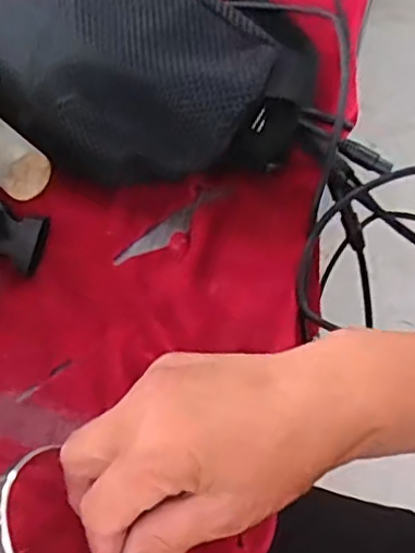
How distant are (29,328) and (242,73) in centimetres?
18.8

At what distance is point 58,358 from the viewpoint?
1.192 ft

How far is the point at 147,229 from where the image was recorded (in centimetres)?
42.2

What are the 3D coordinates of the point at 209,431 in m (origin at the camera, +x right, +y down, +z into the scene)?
(0.001, 0.060, 0.251)

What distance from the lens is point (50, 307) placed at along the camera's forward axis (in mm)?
387

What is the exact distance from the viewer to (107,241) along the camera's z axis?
0.420m

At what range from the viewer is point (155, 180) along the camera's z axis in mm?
432

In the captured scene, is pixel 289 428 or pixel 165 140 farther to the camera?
pixel 165 140

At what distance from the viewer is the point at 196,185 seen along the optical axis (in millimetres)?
434

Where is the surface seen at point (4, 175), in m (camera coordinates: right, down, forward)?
(-0.111, -0.055, 0.363)

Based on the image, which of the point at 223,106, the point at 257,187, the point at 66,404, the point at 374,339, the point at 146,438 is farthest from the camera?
the point at 257,187

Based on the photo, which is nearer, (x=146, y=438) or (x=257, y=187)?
(x=146, y=438)

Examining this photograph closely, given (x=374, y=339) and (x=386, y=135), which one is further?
(x=386, y=135)

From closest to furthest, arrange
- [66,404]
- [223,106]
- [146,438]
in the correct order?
1. [146,438]
2. [66,404]
3. [223,106]

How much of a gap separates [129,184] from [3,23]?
0.142 m

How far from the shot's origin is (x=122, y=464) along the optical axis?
0.828 ft

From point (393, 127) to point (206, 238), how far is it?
155.6 centimetres

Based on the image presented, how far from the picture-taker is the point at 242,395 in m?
0.262

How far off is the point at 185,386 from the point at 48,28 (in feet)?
0.926

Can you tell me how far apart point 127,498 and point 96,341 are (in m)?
0.133

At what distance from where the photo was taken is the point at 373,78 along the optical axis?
5.921 ft

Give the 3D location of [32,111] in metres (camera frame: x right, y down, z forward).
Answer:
(-0.116, -0.108, 0.444)

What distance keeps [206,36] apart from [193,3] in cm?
2.4
